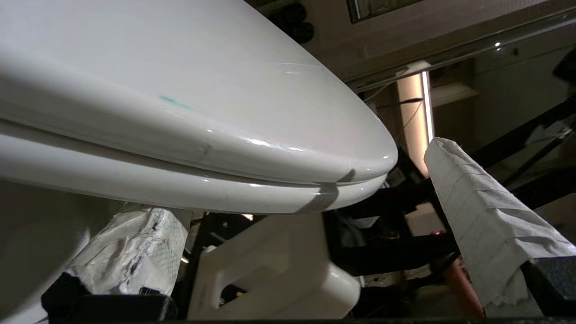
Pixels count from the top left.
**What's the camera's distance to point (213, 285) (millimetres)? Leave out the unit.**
427

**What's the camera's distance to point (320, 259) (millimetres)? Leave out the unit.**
312

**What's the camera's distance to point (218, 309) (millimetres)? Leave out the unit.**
391

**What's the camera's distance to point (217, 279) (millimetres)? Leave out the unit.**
430

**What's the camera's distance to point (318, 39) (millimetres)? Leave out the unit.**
1574

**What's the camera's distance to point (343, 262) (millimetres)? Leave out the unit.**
301

